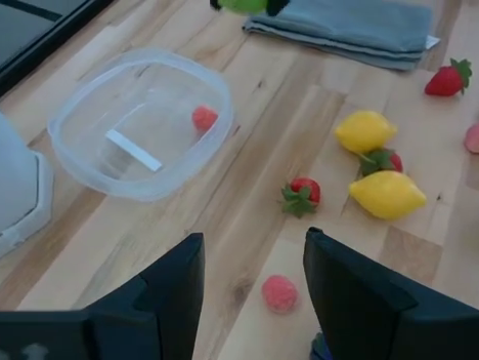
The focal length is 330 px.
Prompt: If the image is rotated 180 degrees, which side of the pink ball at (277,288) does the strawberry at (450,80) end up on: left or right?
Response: Left.

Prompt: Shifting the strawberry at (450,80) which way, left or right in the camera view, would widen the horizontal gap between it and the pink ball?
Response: Right.

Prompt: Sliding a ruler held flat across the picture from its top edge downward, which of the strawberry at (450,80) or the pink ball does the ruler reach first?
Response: The strawberry.

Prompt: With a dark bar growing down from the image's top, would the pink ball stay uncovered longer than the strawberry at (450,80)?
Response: Yes.

